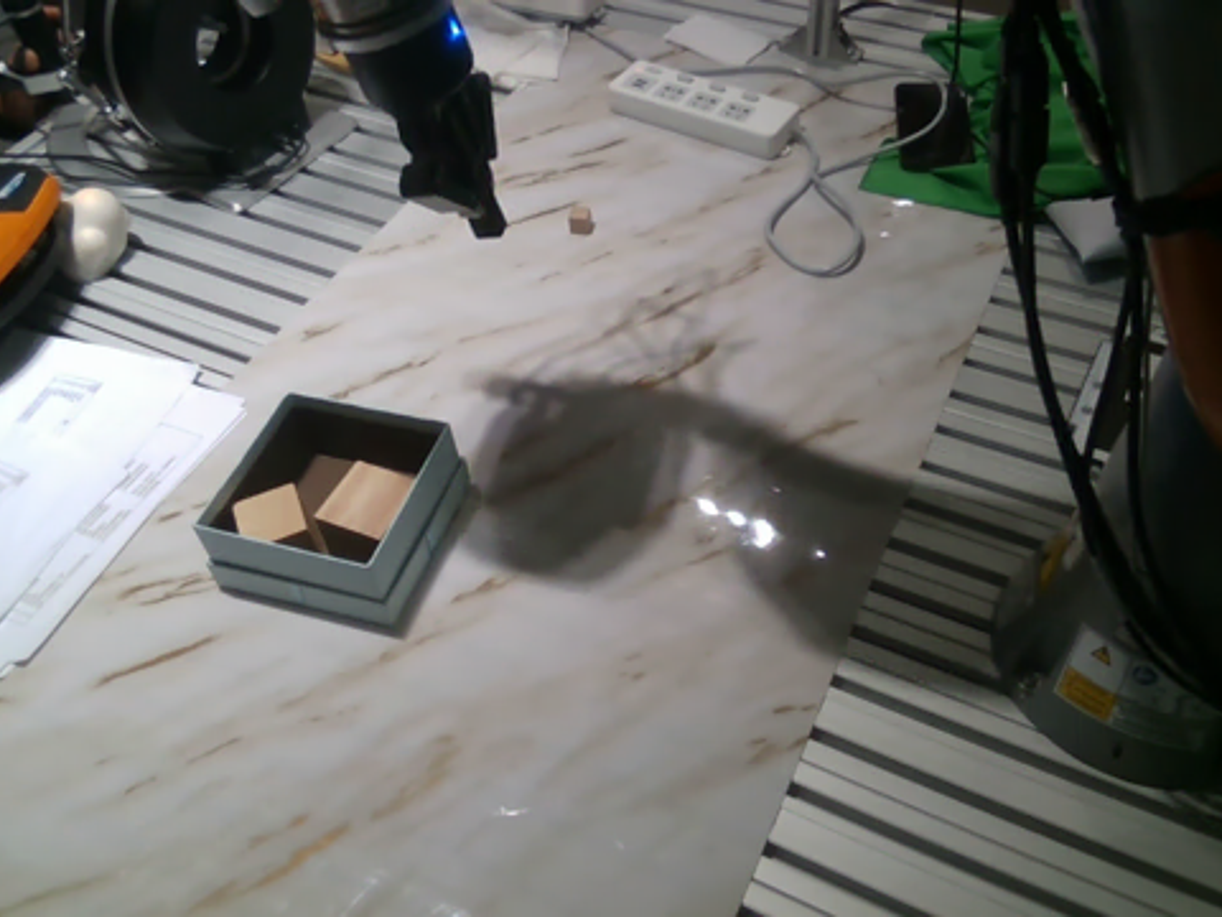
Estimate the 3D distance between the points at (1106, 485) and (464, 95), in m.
0.476
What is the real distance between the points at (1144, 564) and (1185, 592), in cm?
2.6
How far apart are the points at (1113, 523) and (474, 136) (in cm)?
48.1
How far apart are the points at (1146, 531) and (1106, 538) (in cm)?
2.6
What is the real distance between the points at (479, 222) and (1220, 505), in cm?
50.9
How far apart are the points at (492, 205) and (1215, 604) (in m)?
0.531
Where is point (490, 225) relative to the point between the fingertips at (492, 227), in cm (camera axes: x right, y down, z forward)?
0.1, 0.2, -1.9
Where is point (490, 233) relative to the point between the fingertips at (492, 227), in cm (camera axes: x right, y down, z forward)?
0.1, 0.7, -2.0
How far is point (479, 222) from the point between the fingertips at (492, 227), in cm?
2.6
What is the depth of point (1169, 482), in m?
0.675
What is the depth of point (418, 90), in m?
0.725
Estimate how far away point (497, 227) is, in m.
0.835
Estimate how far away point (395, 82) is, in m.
0.720
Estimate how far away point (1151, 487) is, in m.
0.680
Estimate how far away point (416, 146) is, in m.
0.750
